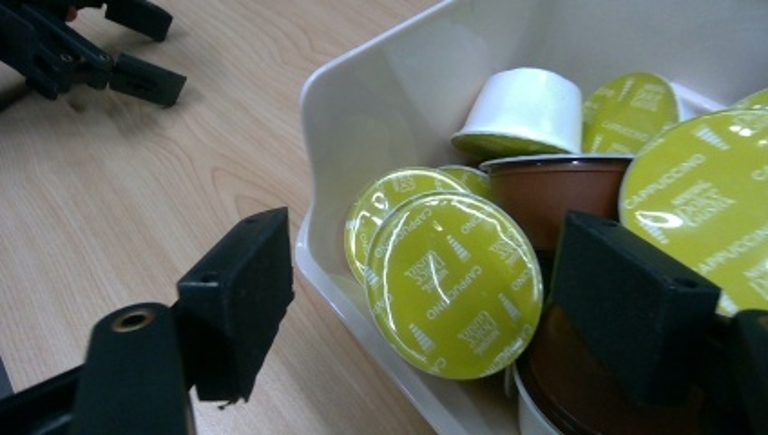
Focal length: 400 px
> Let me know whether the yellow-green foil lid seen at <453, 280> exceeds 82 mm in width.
no
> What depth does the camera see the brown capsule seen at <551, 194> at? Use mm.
115 mm, roughly.
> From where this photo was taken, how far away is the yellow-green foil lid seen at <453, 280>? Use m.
It's roughly 0.110 m from the lens.
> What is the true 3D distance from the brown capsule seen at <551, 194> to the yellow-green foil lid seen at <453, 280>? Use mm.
Estimated: 38 mm.
